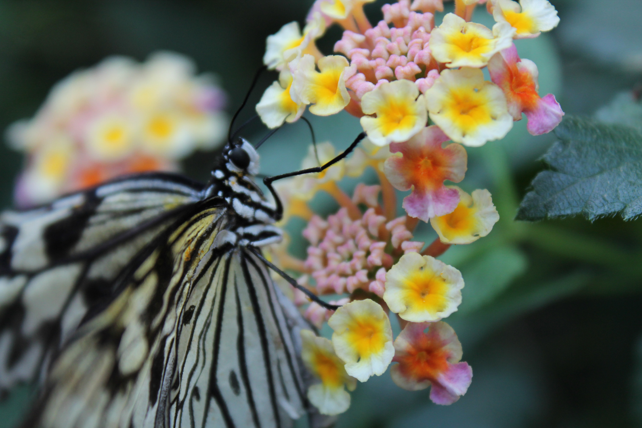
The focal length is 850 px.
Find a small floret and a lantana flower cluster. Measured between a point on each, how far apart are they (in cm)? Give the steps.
Small floret: at (426, 172), depth ≈ 7.4 cm
Lantana flower cluster: at (383, 269), depth ≈ 7.9 cm
Gap across the image ≈ 0.9 cm
Depth gap = 7.9 − 7.4 = 0.5 cm
Straight-line distance = √(gap across the image² + depth gap²) = √(0.9² + 0.5²) = 1.0 cm
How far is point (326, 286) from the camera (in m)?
0.08
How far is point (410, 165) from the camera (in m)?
0.07
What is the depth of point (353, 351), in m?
0.08
